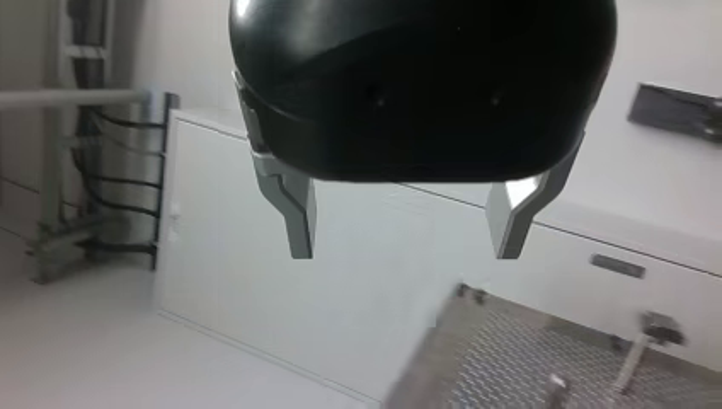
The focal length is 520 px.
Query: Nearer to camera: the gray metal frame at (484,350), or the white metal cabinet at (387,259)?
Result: The gray metal frame
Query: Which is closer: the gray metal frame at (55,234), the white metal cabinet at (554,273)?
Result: The white metal cabinet
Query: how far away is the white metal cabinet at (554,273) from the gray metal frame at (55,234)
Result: About 1.605 m
